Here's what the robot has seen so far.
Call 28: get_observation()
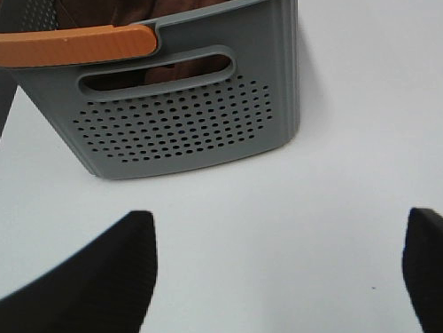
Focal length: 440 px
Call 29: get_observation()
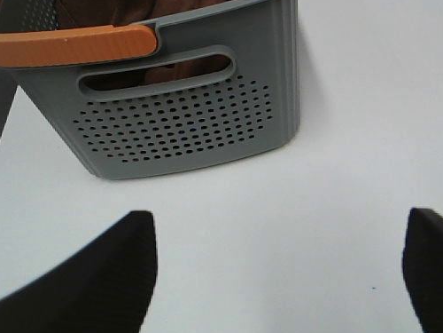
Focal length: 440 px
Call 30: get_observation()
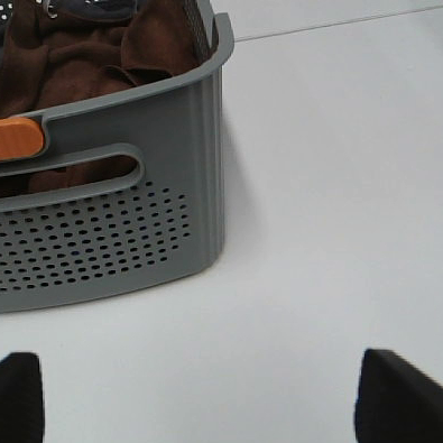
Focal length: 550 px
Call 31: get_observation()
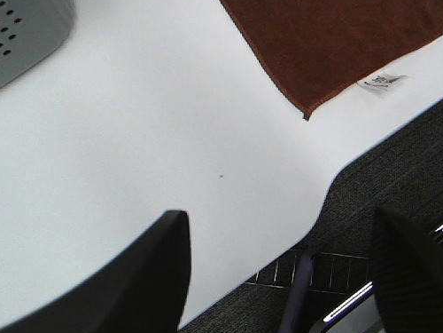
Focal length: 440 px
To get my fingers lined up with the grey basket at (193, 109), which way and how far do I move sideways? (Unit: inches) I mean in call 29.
Roughly 3 in left.
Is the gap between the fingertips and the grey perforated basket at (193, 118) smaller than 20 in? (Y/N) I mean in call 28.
Y
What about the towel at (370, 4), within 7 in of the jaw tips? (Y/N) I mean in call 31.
N
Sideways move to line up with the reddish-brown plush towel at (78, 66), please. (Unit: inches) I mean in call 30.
Probably 4 in left.
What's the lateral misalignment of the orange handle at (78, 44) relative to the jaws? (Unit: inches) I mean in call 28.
Maybe 5 in left.
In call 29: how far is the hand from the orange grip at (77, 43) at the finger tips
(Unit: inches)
Distance is 10 in.
